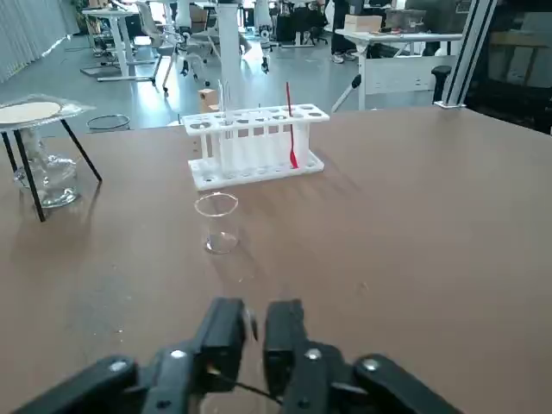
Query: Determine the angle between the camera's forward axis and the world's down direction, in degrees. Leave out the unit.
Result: 56
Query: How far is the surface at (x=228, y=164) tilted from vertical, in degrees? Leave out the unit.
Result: 9
